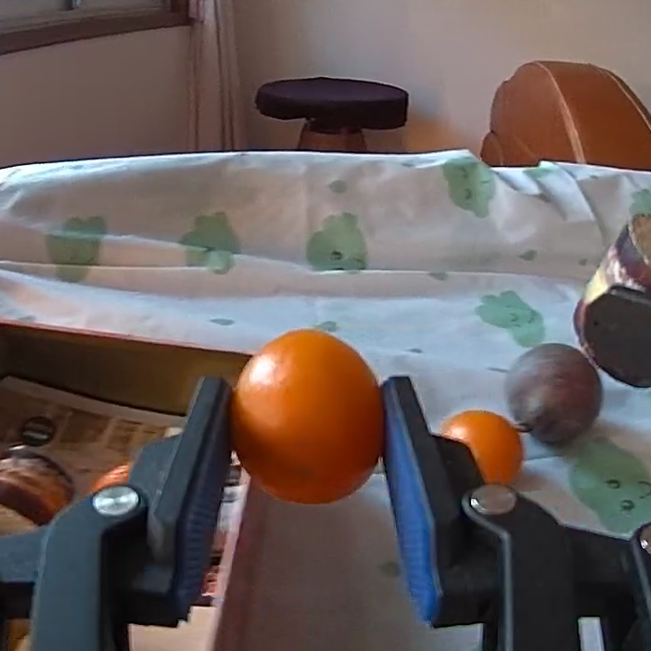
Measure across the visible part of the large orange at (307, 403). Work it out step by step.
Actual size ~ 3.7 cm
Endpoints: (307, 329), (307, 503)
Size in pixels = 503 - 329 = 174 px
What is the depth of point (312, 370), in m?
0.111
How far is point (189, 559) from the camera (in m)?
0.072
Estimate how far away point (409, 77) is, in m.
2.412
